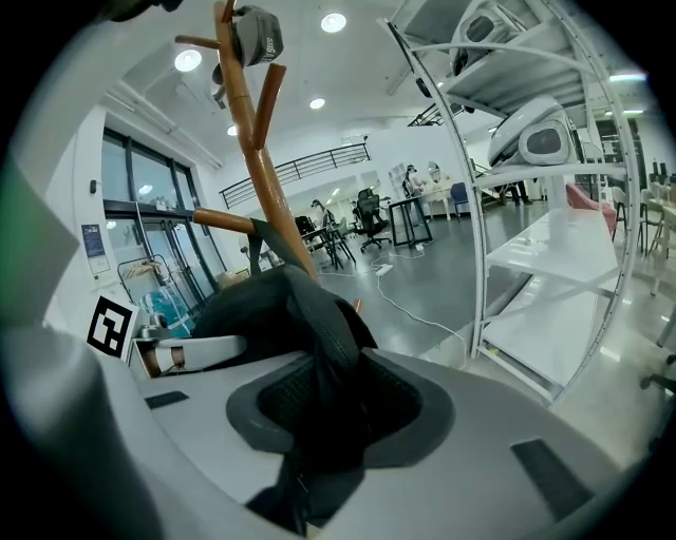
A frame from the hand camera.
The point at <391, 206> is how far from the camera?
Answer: ~7.6 ft
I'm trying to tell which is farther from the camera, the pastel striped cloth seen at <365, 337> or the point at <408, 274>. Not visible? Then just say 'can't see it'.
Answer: can't see it
